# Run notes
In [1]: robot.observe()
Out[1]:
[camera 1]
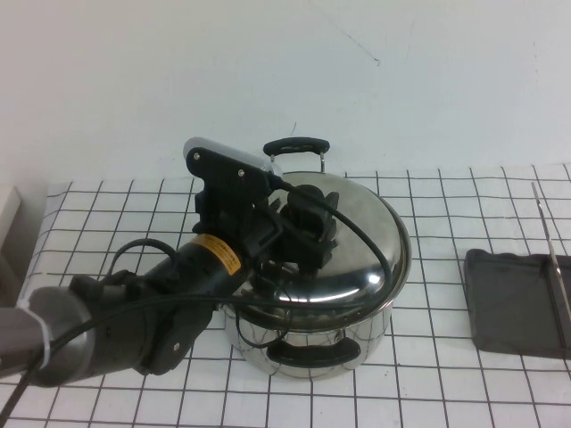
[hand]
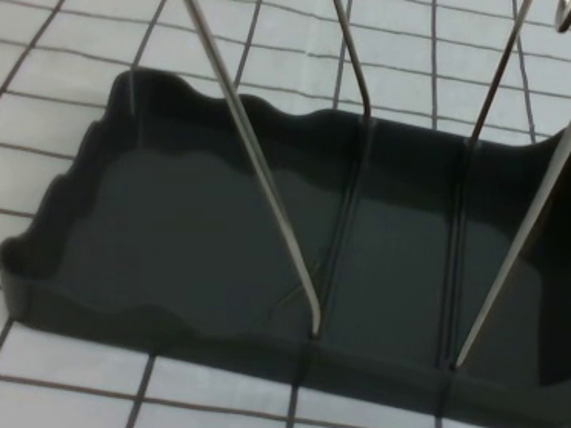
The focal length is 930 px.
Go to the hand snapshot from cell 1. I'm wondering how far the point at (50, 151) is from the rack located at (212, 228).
7.9 cm
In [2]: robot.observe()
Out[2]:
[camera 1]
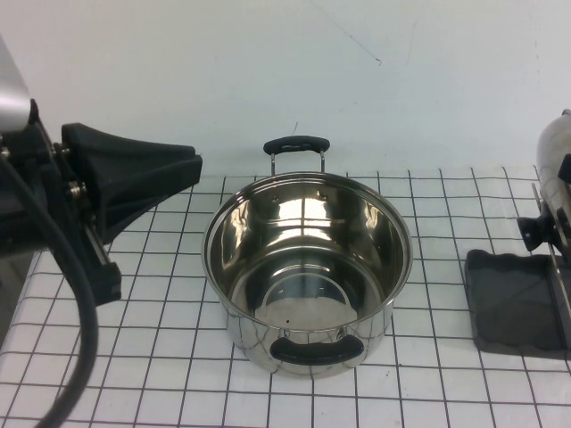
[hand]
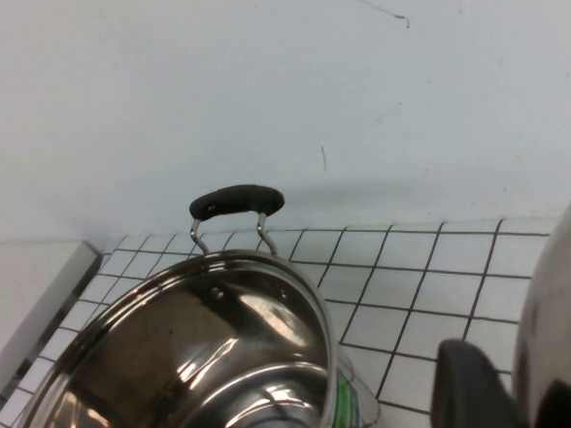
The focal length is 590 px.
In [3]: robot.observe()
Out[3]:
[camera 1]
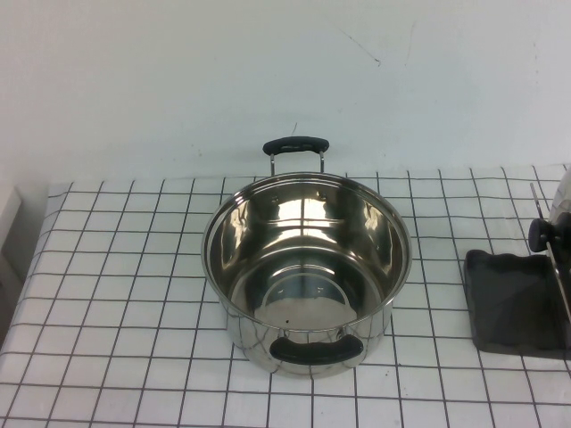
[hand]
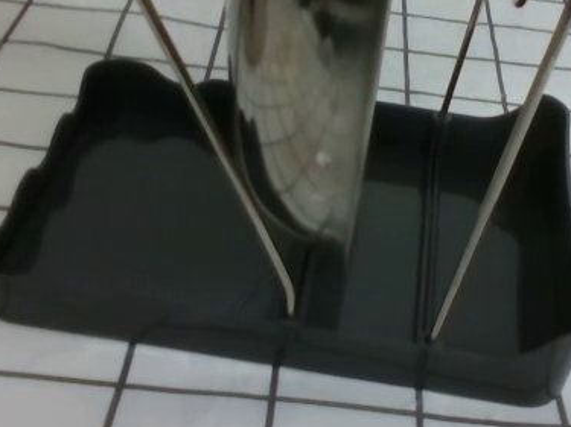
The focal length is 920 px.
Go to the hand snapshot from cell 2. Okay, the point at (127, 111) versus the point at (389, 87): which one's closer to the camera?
the point at (389, 87)
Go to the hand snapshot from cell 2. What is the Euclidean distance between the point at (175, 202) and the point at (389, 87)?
29.9 cm
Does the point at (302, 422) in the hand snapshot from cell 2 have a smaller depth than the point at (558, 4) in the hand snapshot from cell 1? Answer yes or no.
yes
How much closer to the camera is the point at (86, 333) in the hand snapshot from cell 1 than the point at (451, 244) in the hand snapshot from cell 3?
5.5 cm
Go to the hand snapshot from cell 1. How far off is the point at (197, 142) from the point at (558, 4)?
25.5 cm
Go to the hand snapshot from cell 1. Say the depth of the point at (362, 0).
53.4 cm
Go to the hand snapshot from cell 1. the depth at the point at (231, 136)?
41.7 cm
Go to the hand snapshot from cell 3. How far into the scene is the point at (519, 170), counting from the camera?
38.7 cm
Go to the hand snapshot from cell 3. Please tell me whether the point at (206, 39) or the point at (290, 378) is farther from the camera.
the point at (206, 39)
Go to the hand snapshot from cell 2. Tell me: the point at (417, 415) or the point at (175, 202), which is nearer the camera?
the point at (417, 415)
